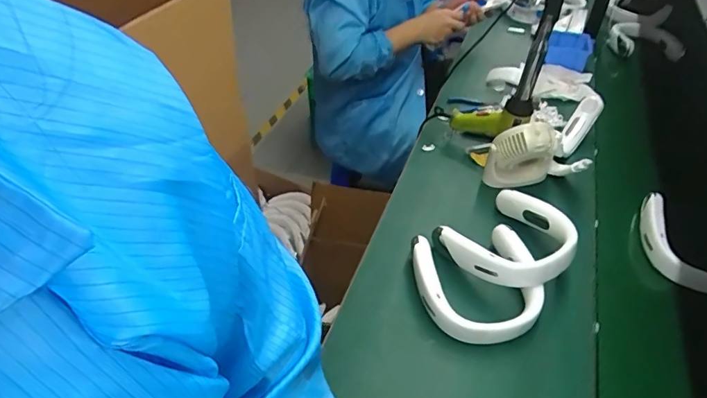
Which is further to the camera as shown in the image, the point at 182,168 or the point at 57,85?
the point at 182,168

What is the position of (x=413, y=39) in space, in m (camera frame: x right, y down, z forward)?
(0.148, -0.388, 1.171)

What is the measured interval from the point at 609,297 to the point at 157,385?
0.90 m

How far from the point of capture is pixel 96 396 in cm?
19.0

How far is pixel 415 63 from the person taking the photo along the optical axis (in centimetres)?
125.8

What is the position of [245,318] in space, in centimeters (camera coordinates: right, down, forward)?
(-6.7, 7.5, 30.3)

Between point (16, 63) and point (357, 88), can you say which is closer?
point (16, 63)

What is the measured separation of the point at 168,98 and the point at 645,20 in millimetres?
1303

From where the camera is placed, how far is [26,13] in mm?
185

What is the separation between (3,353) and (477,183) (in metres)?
0.87

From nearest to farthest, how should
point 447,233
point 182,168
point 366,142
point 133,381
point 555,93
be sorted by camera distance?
point 133,381 → point 182,168 → point 447,233 → point 555,93 → point 366,142

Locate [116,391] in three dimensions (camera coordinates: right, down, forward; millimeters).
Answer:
(-93, 76, 194)

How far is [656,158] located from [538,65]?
0.65 meters

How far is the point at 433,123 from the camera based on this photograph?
103.8cm

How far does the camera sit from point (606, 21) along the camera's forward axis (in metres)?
1.19

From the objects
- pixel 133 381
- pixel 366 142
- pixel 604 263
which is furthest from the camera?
pixel 366 142

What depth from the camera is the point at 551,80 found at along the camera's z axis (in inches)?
44.59

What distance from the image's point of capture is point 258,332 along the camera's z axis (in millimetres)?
306

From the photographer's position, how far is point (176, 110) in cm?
22.2

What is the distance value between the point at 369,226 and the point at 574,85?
59.7 cm

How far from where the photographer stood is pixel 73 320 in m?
0.18

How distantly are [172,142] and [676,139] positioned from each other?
1292 millimetres

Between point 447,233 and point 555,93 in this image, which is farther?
point 555,93
